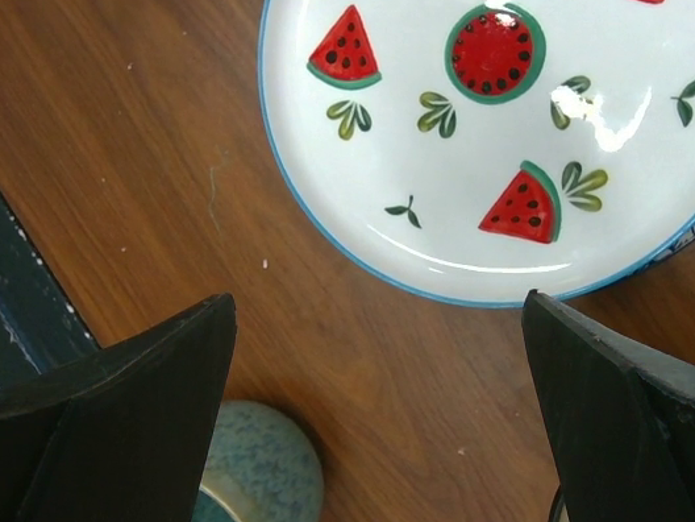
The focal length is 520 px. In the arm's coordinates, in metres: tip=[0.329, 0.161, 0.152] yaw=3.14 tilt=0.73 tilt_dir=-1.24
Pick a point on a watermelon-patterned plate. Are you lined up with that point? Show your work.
Watermelon-patterned plate: at (516, 104)
Spot straight below the gripper: (437, 243)
Offset right in the picture ≈ 0.033 m
Offset up in the picture ≈ 0.061 m
Picture right, in the arm's axes = (cos(yaw), sin(yaw)) = (cos(3.14), sin(3.14)) = (-1.000, 0.002)
Picture up, in the arm's axes = (-sin(yaw), cos(yaw)) = (-0.002, -1.000)
Move = offset right * picture right + offset up * picture up = 0.033 * (-1.000, 0.002) + 0.061 * (-0.002, -1.000) = (-0.033, -0.061) m
Goal = tip + move = (0.329, 0.161) + (-0.033, -0.061) = (0.296, 0.100) m
Length of the move = sqrt((-0.033)^2 + (-0.061)^2) = 0.069 m
Lined up (within 0.02 m)? 0.069 >= 0.02, so no
